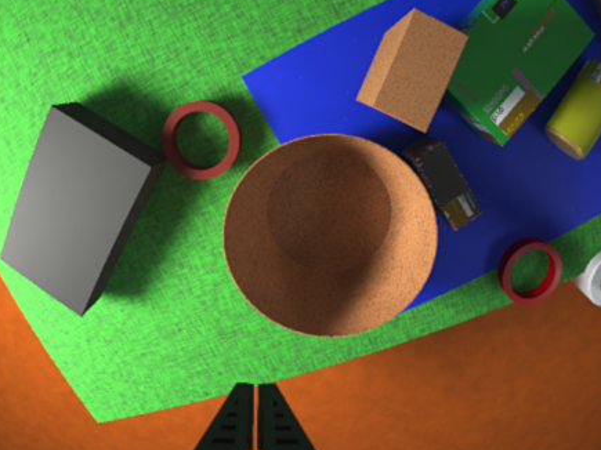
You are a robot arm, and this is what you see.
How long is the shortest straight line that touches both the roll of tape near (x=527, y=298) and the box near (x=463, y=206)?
Approx. 4.0 inches

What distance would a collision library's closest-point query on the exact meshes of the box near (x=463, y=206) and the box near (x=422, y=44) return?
Approx. 1.6 inches

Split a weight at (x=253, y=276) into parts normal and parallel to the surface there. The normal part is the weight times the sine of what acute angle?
Approx. 14 degrees

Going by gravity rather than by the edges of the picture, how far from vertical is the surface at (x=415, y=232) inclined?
Approx. 17 degrees

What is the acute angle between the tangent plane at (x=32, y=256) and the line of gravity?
Approx. 90 degrees

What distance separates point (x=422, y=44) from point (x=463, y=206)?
Approx. 8.5 inches

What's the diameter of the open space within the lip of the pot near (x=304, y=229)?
Approx. 9.1 inches

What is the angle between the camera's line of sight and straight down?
Approx. 18 degrees

